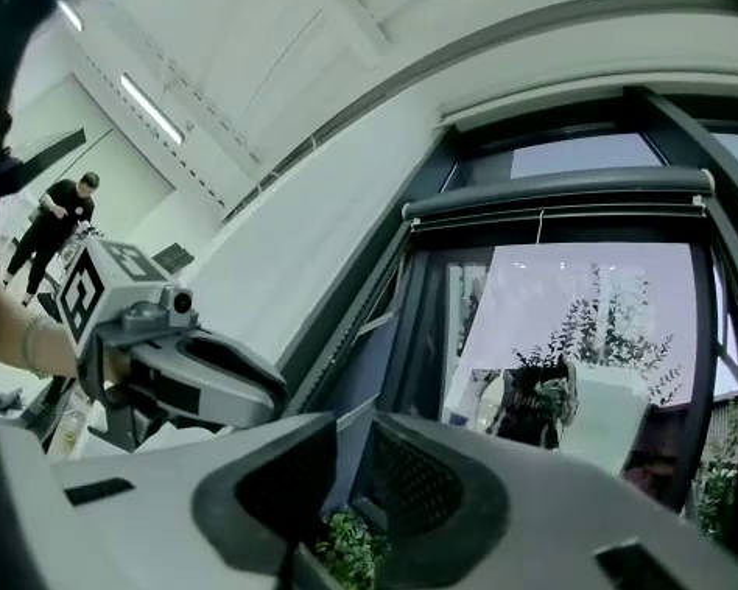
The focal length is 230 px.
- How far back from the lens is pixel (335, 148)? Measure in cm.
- Around 52.5 cm.
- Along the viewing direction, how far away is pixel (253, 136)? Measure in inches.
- 78.0 in, roughly.
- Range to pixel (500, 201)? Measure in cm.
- It's 45.4 cm away.
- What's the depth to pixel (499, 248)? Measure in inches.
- Close to 21.4 in.
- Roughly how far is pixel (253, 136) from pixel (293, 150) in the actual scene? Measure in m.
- That's roughly 0.774 m.
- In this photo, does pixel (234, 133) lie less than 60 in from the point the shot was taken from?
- nope
